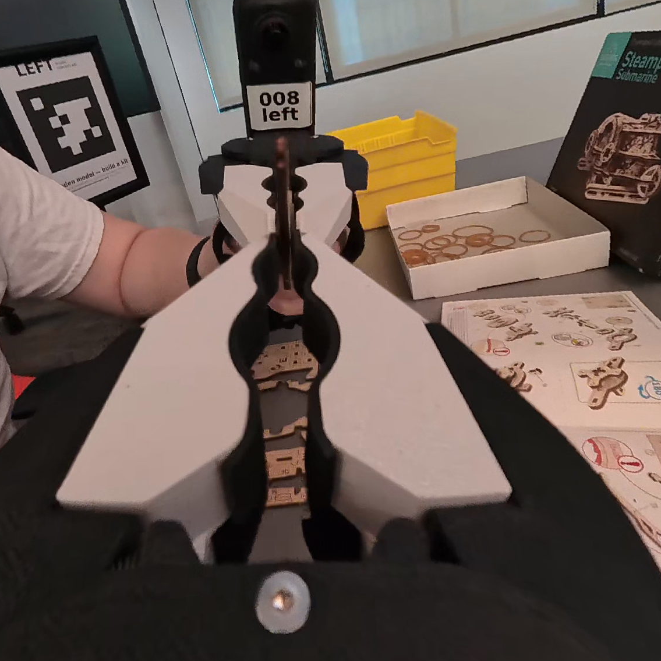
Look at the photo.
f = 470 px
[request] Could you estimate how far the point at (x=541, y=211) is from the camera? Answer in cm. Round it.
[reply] 54
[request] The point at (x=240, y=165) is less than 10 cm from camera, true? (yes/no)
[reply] no
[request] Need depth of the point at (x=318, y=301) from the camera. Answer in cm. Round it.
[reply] 10
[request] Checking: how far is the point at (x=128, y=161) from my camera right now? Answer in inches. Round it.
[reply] 38
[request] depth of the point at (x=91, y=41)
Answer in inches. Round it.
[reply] 32
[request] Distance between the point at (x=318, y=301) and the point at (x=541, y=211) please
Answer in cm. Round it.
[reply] 51
